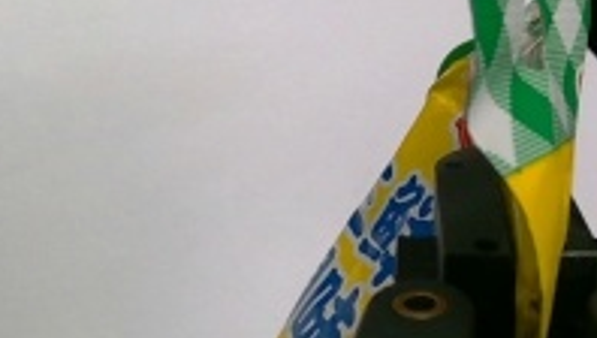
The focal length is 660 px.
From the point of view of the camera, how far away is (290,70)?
41.2 cm

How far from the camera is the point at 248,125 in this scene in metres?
0.377

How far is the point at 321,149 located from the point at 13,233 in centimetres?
16.1

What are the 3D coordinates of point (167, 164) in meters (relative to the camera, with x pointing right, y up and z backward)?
(-0.063, 0.002, -0.345)

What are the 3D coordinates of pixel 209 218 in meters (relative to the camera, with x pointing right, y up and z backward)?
(-0.042, -0.025, -0.335)

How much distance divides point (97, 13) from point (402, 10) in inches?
8.43

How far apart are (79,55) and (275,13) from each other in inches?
5.01

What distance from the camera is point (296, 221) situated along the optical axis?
352 mm

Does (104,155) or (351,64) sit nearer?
(104,155)

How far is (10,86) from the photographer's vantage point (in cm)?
34.0

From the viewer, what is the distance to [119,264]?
12.11 inches

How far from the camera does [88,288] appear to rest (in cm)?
29.6

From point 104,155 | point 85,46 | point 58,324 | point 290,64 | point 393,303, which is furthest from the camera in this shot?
point 290,64

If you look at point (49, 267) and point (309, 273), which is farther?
point (309, 273)

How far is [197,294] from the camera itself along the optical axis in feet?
1.021

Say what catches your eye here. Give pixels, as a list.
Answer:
- green-checked top strip (526, 13)

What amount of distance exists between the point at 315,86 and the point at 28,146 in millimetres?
163

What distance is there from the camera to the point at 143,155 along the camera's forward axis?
1.125 feet
